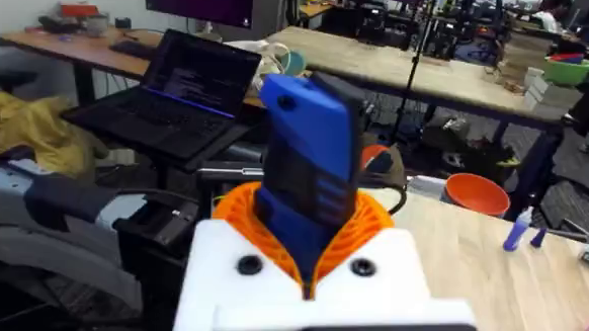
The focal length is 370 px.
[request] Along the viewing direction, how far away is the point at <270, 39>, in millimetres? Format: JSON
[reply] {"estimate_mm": 2319}
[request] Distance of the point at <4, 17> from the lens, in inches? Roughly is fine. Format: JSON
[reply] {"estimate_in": 62}
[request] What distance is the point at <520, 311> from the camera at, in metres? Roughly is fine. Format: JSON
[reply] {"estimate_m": 0.62}
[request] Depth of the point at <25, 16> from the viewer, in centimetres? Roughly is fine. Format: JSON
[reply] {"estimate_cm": 165}
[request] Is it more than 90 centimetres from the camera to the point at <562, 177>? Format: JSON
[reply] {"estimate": true}
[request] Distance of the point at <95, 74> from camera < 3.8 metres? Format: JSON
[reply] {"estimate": true}
